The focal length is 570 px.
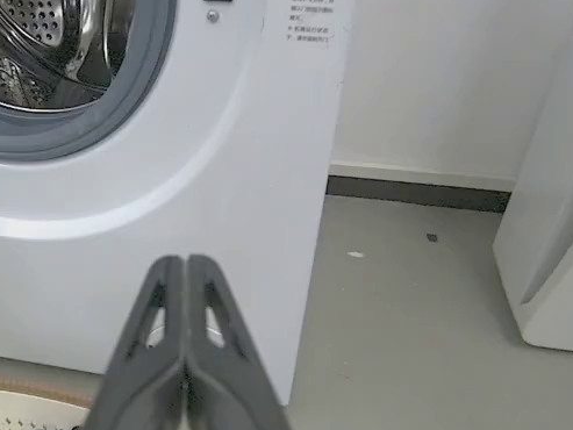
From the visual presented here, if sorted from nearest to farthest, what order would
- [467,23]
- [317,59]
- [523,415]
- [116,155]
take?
[317,59], [116,155], [523,415], [467,23]

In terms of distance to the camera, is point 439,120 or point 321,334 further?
point 439,120

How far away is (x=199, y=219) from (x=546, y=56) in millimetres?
669

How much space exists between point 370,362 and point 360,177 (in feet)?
1.31

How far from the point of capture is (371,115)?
3.333 feet

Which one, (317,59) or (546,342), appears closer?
(317,59)

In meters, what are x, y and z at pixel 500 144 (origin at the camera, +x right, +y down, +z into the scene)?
(0.344, -0.115, 1.026)

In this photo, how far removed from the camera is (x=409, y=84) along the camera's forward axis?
0.98 meters

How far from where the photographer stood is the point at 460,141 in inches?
40.52

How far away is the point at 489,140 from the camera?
102.6 cm

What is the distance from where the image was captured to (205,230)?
522 mm

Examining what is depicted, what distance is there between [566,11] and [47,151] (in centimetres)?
76.4

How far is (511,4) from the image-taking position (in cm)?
90.4

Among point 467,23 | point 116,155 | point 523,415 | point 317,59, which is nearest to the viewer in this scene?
point 317,59

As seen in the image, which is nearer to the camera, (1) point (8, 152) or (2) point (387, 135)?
(1) point (8, 152)

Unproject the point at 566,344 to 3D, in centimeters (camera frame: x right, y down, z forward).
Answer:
(35.9, 17.0, 81.3)

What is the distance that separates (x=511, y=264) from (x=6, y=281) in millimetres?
684

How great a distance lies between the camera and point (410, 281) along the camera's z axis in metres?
0.92

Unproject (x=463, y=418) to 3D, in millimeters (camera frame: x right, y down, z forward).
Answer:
(207, 244, 722)

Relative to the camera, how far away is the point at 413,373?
0.77 m

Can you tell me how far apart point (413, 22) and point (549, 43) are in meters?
0.20

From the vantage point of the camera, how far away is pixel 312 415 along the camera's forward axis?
696 millimetres

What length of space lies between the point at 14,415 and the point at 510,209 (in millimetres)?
730
